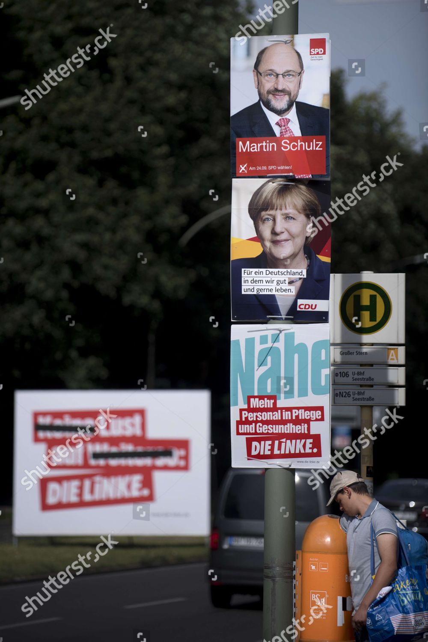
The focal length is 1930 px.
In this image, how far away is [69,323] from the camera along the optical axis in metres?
50.5

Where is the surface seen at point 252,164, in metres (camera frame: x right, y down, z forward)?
(0.23, -0.91, 11.21)

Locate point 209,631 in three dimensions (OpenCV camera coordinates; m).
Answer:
(-0.05, 3.43, 21.36)

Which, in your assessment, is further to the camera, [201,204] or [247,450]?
[201,204]

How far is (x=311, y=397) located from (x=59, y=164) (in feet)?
127

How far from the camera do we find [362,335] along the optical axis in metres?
16.4

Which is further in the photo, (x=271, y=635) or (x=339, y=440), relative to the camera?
(x=339, y=440)

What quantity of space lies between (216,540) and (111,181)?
2542 cm

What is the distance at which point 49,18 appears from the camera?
51969 millimetres

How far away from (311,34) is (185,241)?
36500 millimetres

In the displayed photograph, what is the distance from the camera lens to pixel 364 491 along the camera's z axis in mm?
11109

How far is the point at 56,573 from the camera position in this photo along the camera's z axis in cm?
3172

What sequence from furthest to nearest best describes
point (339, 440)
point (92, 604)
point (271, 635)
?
point (339, 440), point (92, 604), point (271, 635)

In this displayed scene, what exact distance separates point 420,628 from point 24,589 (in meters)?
18.0

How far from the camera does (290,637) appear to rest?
10836 mm

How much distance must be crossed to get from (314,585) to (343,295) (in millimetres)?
4982

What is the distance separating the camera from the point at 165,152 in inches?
2035

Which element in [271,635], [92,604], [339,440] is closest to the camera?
[271,635]

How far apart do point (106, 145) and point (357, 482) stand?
39.1 m

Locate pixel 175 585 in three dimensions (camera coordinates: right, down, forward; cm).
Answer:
(-60, 411, 3002)

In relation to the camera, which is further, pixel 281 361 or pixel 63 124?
pixel 63 124

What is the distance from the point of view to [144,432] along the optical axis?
135 feet

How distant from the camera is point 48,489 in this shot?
40250 millimetres
